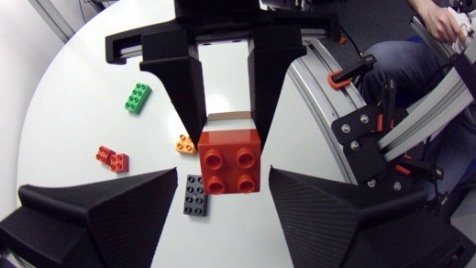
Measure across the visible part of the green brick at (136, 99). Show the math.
Actual size ≈ 6.5 cm
Edges: (130, 112), (145, 84)
Size in the image = sqrt((145 - 130)^2 + (112 - 84)^2) = 32 px
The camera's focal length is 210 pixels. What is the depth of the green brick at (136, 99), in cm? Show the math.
Distance = focal length * actual size / size in the image = 210 * 6.5 / 32 = 42.7 cm
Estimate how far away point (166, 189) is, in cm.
9.7
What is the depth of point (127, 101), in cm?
40.5
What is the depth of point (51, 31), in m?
0.797
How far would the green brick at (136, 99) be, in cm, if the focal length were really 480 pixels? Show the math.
Distance = focal length * actual size / size in the image = 480 * 6.5 / 32 = 97.5 cm
